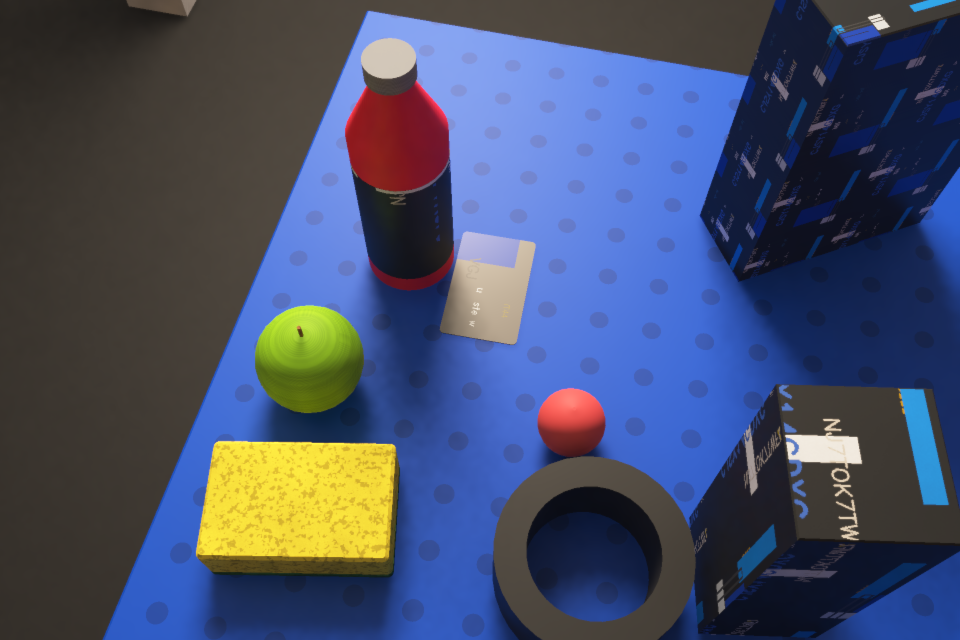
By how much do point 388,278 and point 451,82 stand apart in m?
0.20

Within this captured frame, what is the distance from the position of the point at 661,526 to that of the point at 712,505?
3.1 centimetres

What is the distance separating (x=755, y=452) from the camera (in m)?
0.43

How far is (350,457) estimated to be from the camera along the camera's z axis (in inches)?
21.83

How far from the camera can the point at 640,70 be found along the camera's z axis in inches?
29.88

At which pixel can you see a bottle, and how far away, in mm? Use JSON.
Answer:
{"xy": [401, 170], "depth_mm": 539}

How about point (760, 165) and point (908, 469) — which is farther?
point (760, 165)

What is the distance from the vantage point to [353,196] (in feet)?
2.29

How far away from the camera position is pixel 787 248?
0.64 metres

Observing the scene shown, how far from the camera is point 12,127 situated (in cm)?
153.0

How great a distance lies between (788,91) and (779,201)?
7.7 centimetres

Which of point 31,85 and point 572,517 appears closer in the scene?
point 572,517

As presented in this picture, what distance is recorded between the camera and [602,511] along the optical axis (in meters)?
0.57

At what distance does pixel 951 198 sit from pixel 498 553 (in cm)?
44.6

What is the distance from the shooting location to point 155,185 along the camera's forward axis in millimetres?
1472

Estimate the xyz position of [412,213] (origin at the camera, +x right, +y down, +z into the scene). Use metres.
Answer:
(-0.042, -0.066, 0.577)

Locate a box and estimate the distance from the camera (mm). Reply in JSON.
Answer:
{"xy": [823, 510], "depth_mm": 377}

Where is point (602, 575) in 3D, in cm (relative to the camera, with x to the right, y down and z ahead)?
(7.4, 15.4, 55.8)

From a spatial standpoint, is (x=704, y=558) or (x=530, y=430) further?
(x=530, y=430)
